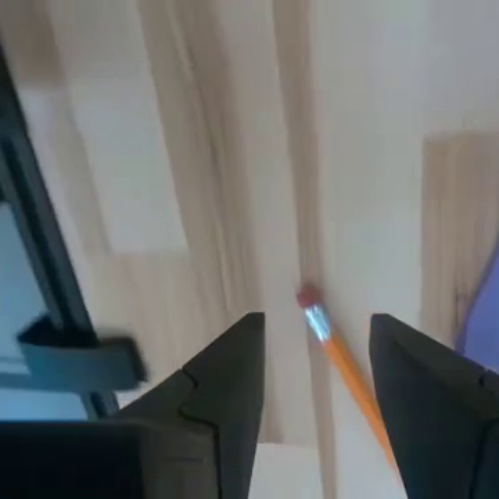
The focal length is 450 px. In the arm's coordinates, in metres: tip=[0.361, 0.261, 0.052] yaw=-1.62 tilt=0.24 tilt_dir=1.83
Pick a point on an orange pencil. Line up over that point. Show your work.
Orange pencil: at (307, 297)
Where the gripper would land: (344, 236)
Offset right in the picture: about -0.013 m
Offset up in the picture: about -0.025 m
Picture right, in the arm's axes = (cos(yaw), sin(yaw)) = (cos(-1.62), sin(-1.62)) = (-0.049, -0.999)
Picture up, in the arm's axes = (-sin(yaw), cos(yaw)) = (0.999, -0.049)
Move = offset right * picture right + offset up * picture up = -0.013 * (-0.049, -0.999) + (-0.025) * (0.999, -0.049) = (-0.024, 0.014) m
Target = tip + move = (0.361, 0.261) + (-0.024, 0.014) = (0.337, 0.275) m
Length of the move = sqrt((-0.024)^2 + 0.014^2) = 0.028 m
Lined up before moving (within 0.02 m)? 0.028 >= 0.02, so no
